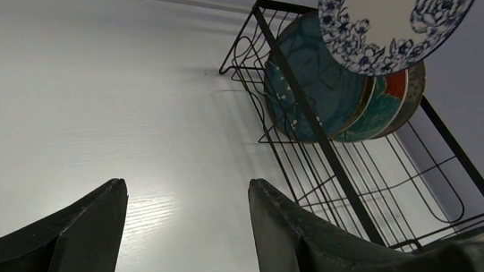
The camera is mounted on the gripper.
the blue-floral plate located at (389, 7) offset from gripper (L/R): 224 millimetres right
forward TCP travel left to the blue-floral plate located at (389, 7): 292 millimetres
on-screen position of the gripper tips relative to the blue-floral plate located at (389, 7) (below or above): below
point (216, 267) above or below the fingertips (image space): below
